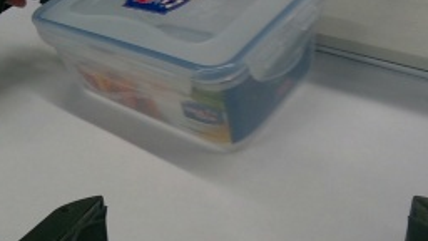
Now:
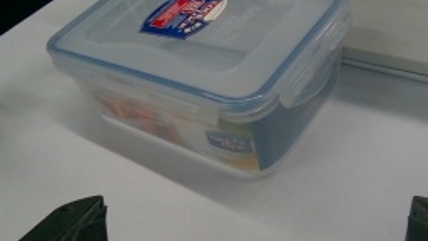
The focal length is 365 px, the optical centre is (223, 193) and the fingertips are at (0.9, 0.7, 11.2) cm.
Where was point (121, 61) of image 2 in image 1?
[104, 31]
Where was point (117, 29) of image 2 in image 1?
[102, 3]
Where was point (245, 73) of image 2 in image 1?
[218, 44]
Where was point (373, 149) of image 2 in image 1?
[349, 131]
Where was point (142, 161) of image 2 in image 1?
[120, 134]
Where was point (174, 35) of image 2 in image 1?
[156, 10]
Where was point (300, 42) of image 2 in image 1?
[272, 20]
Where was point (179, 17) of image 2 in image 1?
out of view
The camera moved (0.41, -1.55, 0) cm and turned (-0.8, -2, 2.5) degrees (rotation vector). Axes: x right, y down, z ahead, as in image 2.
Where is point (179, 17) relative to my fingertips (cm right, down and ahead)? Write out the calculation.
Match in image 1: out of view, so can't triangulate
Estimated depth: about 24.0 cm
Right of the camera = (x - centre x) * depth / focal length = (179 - 223) * 24.0 / 365 = -2.9 cm
Down from the camera = (y - centre y) * depth / focal length = (17 - 193) * 24.0 / 365 = -11.6 cm
Offset = (right, down, depth) - fingertips = (-2.9, -11.6, 24.0) - (0.9, 0.7, 11.2) = (-3.8, -12.3, 12.8) cm
Between the fingers? no
